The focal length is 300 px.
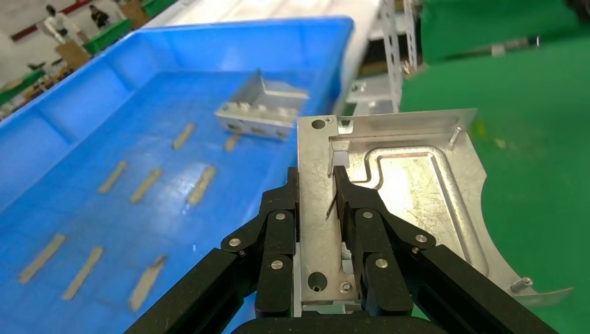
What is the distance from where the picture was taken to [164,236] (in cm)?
29.4

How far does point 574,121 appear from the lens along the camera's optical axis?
49.0 cm

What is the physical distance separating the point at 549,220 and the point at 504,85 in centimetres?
31.0

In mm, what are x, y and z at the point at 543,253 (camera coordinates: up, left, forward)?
(-107, -319, 386)

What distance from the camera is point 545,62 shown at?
595 millimetres

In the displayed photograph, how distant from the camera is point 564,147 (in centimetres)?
46.8

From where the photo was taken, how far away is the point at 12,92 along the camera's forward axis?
268.1 cm

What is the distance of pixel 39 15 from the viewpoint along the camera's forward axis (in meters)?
3.20

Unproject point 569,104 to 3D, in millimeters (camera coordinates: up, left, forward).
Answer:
(115, -470, 515)

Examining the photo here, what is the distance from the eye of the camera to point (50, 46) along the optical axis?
3.27 meters

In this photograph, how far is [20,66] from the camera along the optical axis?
307.9cm

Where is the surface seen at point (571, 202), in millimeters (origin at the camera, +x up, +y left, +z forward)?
(-44, -381, 415)

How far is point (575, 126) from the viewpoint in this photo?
48.4cm
